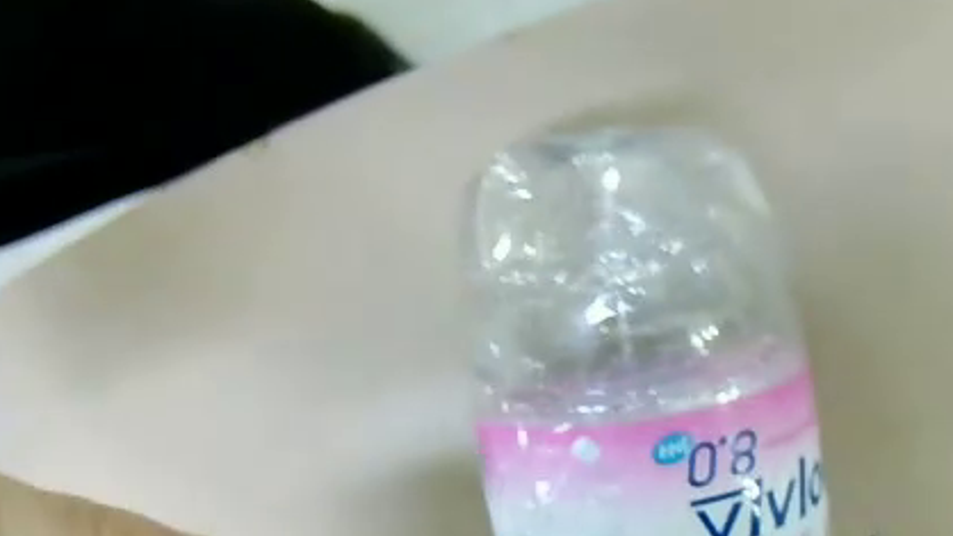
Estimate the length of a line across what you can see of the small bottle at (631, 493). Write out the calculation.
Physical span ≈ 5.3 cm
Opposite edges: (487, 509), (821, 474)
Span in pixels = sqrt((821 - 487)^2 + (509 - 474)^2) = 336 px
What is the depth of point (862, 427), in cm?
15.8
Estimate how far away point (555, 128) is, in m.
0.153
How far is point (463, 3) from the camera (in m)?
0.947
